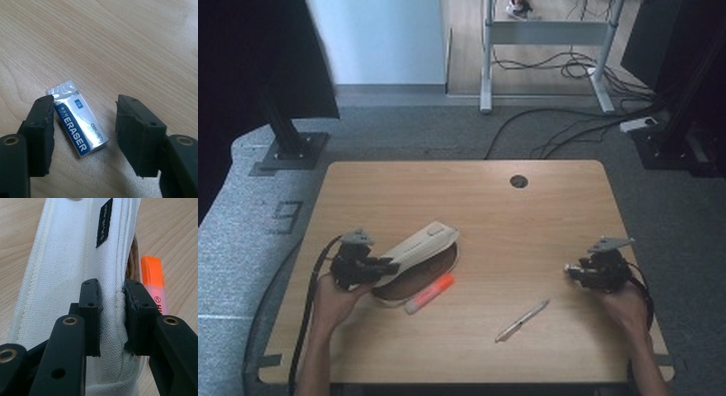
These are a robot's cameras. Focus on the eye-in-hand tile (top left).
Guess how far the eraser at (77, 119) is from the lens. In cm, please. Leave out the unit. 10.4
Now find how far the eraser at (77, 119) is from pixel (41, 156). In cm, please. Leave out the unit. 3.9
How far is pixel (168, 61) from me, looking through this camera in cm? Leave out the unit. 14.2
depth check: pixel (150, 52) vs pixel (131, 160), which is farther pixel (150, 52)
